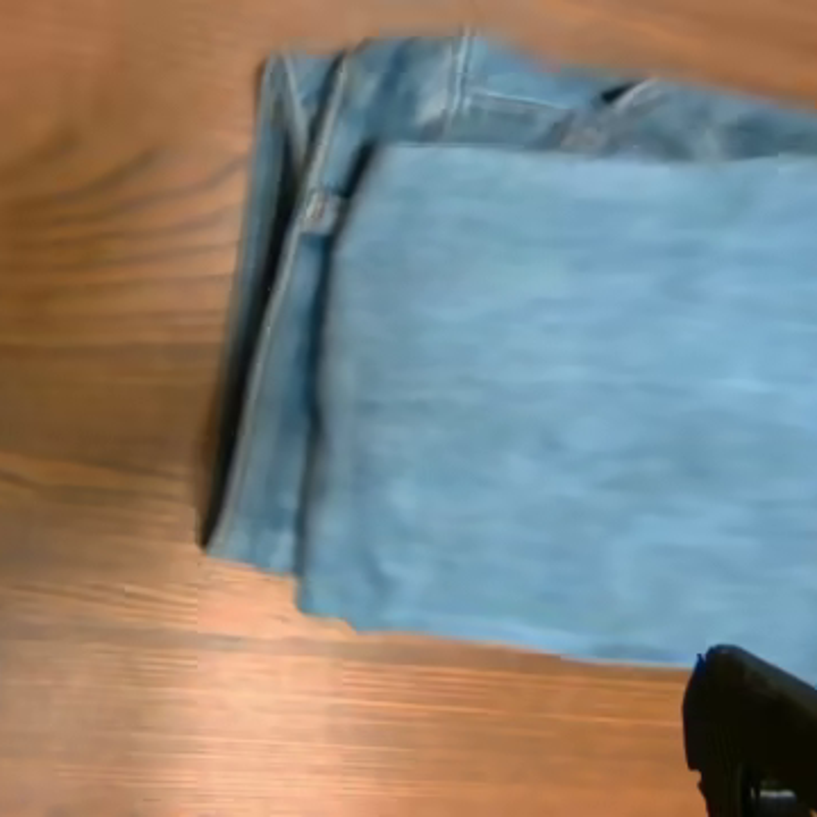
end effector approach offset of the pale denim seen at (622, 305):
20.3 cm
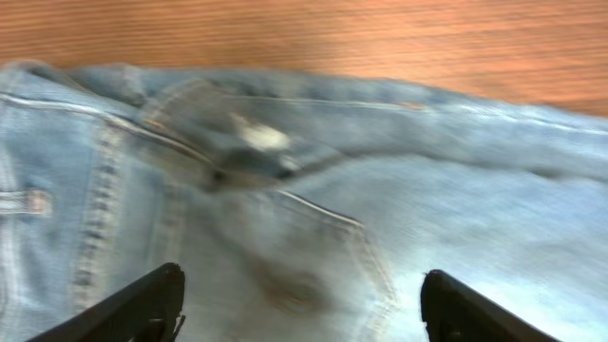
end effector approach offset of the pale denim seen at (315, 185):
9.9 cm
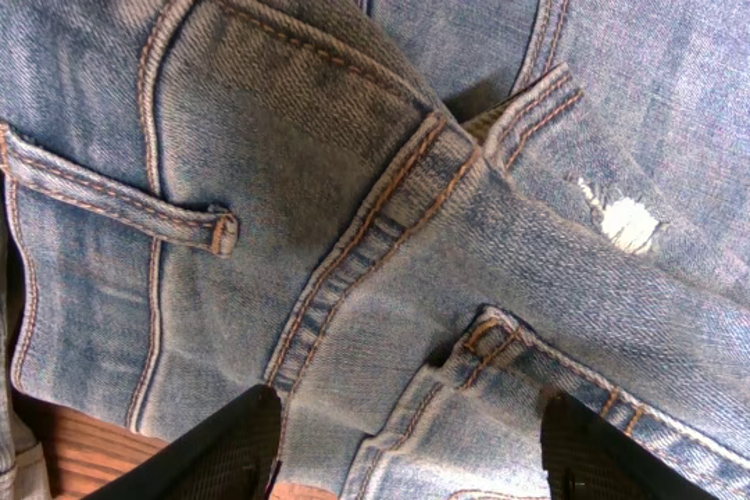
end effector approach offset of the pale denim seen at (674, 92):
10.0 cm
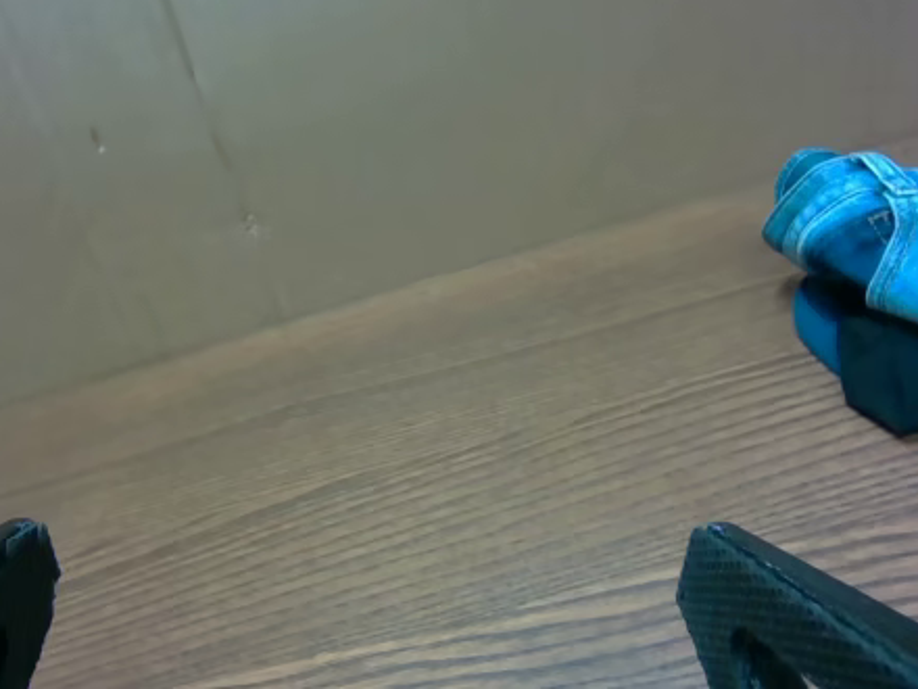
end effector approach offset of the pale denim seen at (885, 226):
24.2 cm
